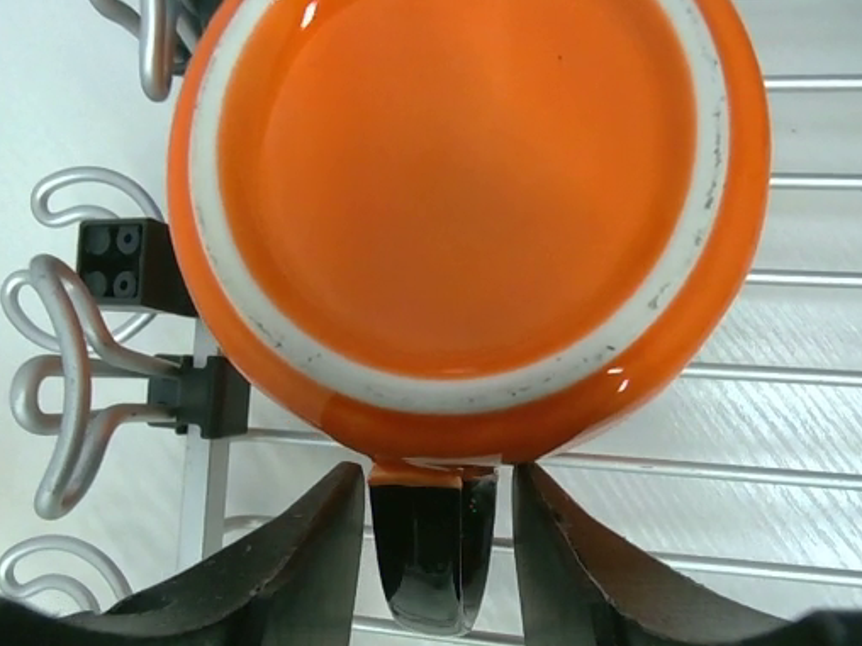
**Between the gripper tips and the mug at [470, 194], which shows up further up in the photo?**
The mug at [470, 194].

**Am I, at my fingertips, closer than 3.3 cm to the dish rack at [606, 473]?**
No.

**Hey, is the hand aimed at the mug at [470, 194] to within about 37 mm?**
No.

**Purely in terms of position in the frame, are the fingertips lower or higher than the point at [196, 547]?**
Higher.

